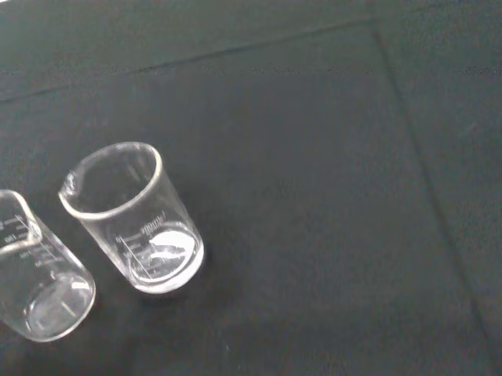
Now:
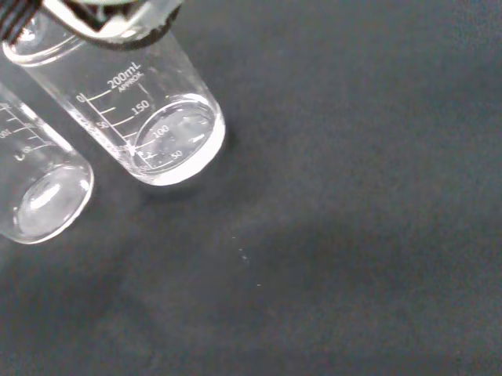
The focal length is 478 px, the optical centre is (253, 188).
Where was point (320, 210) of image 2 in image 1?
[278, 312]
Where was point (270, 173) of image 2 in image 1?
[240, 284]
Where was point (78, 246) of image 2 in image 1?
[87, 343]
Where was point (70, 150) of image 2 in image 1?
[79, 265]
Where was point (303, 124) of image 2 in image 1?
[261, 248]
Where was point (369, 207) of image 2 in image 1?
[311, 311]
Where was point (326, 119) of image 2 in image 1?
[277, 245]
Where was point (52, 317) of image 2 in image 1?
out of view
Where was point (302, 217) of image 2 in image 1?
[266, 317]
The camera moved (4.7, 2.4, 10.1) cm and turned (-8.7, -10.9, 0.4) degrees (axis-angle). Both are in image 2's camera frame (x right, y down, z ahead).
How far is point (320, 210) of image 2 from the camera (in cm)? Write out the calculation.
Same point in image 1: (278, 312)
Lens distortion: small
Corrected for the turn = (278, 312) rotated by (8.7, 10.9, -0.4) degrees = (370, 239)
Shift in x = 370 - 320 = 50 px
Pixels from centre = 370 - 253 = 117 px
Depth = (focal length × move right - pixels from centre × move ahead) / shift = (478 × 4.7 - 117 × 10.1) / 50 = (2246.6 - 1181.7) / 50 = 1064.9 / 50 = 21.3 cm
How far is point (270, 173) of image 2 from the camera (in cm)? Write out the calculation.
Same point in image 1: (240, 284)
Lens distortion: small
Corrected for the turn = (240, 284) rotated by (8.7, 10.9, -0.4) degrees = (332, 210)
Shift in x = 332 - 270 = 62 px
Pixels from centre = 332 - 253 = 79 px
Depth = (focal length × move right - pixels from centre × move ahead) / shift = (478 × 4.7 - 79 × 10.1) / 62 = (2246.6 - 797.9) / 62 = 1448.7 / 62 = 23.4 cm
